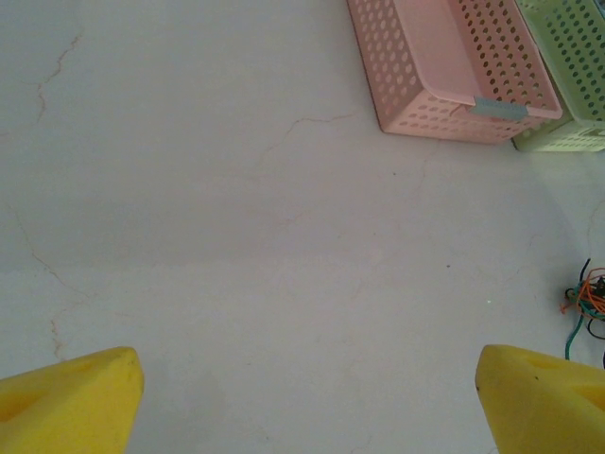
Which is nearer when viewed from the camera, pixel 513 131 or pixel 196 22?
pixel 196 22

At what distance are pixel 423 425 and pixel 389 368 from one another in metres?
0.055

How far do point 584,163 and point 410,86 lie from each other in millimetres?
378

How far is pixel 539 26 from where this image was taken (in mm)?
586

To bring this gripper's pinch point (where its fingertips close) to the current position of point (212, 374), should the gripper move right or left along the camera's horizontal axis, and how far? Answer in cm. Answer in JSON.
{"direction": "left", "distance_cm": 6.8}

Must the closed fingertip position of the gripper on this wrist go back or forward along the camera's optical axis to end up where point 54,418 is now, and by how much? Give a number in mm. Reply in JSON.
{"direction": "back", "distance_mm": 29}

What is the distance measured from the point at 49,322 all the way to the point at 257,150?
213 millimetres

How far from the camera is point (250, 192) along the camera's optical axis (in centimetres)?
33.4

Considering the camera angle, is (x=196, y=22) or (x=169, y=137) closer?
(x=169, y=137)

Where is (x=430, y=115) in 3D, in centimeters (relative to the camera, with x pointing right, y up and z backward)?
(13.6, 11.8, -39.4)

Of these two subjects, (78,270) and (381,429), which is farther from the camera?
(381,429)

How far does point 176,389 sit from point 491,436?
282mm

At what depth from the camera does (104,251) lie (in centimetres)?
27.2

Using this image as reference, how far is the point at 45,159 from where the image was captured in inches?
11.02

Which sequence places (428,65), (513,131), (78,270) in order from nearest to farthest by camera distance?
(78,270) < (513,131) < (428,65)

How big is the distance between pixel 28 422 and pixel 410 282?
338 millimetres

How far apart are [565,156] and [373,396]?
47.7 cm

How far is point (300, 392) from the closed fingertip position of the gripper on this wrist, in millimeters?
216

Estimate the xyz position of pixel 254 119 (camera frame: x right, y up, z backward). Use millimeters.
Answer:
(-47, 104, -363)

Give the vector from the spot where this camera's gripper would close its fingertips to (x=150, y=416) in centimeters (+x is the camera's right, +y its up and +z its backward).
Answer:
(-10.4, -9.3, -15.4)

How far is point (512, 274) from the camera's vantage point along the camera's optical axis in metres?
0.418

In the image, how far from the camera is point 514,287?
16.26 inches

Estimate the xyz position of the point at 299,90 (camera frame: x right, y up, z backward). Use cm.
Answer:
(-0.4, 14.6, -39.7)

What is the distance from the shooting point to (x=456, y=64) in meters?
0.518

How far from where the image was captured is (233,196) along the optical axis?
1.069 ft

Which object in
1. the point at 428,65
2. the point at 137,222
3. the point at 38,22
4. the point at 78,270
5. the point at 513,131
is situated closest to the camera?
the point at 78,270

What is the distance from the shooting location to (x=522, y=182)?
1.592 feet
